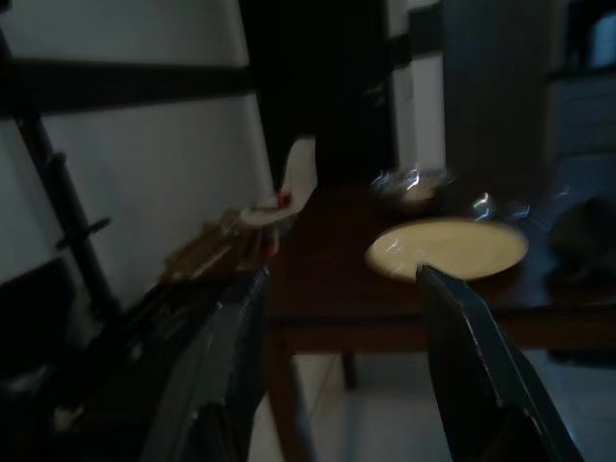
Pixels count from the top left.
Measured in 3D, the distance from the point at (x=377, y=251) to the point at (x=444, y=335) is 48cm.
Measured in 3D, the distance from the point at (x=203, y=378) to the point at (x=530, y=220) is 65cm.
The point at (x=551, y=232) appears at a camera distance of 52cm.
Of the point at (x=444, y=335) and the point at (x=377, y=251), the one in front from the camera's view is the point at (x=444, y=335).
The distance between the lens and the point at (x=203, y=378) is 7cm.
